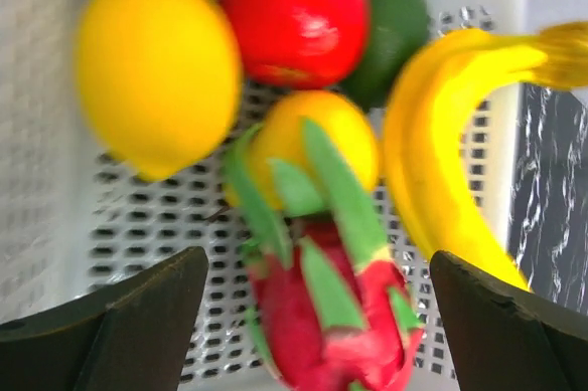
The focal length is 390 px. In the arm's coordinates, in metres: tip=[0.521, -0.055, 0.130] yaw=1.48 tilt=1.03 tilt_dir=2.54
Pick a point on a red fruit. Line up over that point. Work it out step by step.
Red fruit: at (298, 18)
Spot straight below the gripper: (206, 238)
Gap right in the picture ≈ 0.015 m
Gap up in the picture ≈ 0.110 m
Picture right, in the arm's axes = (cos(yaw), sin(yaw)) = (cos(1.48), sin(1.48)) = (0.091, 0.996)
Picture up, in the arm's axes = (-sin(yaw), cos(yaw)) = (-0.996, 0.091)
Move = gap right · picture right + gap up · picture up = 0.015 · (0.091, 0.996) + 0.110 · (-0.996, 0.091) = (-0.108, 0.025) m
Target = tip + move = (0.521, -0.055) + (-0.108, 0.025) = (0.413, -0.030) m
Distance to move = √((-0.108)² + 0.025²) = 0.111 m
Already lined up (within 0.02 m)? 0.111 ≥ 0.02, so no
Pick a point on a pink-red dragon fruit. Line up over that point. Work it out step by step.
Pink-red dragon fruit: at (338, 333)
Spot straight below the gripper: (206, 238)
Gap right in the picture ≈ 0.031 m
Gap up in the picture ≈ -0.040 m
Picture right, in the arm's axes = (cos(yaw), sin(yaw)) = (cos(1.48), sin(1.48)) = (0.091, 0.996)
Picture up, in the arm's axes = (-sin(yaw), cos(yaw)) = (-0.996, 0.091)
Move = gap right · picture right + gap up · picture up = 0.031 · (0.091, 0.996) + (-0.040) · (-0.996, 0.091) = (0.043, 0.027) m
Target = tip + move = (0.521, -0.055) + (0.043, 0.027) = (0.564, -0.028) m
Distance to move = √(0.043² + 0.027²) = 0.051 m
Already lined up (within 0.02 m)? 0.051 ≥ 0.02, so no
